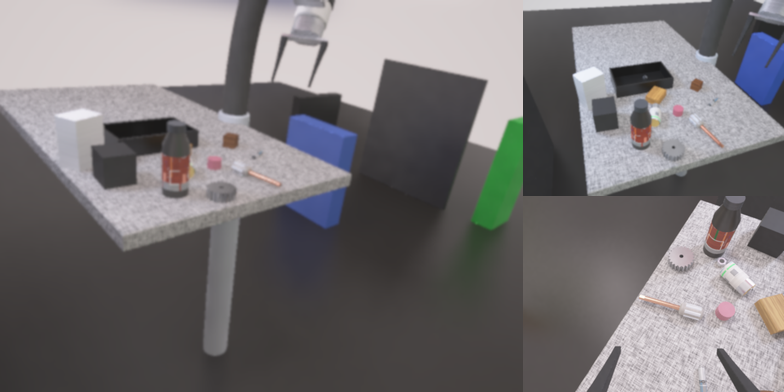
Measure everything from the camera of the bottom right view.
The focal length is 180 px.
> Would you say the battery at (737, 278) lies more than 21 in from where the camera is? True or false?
false
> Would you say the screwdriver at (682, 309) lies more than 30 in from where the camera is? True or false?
false
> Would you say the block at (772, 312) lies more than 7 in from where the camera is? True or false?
true
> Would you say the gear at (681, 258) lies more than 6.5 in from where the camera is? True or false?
true
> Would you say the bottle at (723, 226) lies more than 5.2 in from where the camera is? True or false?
true
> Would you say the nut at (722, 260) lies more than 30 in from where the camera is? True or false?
false
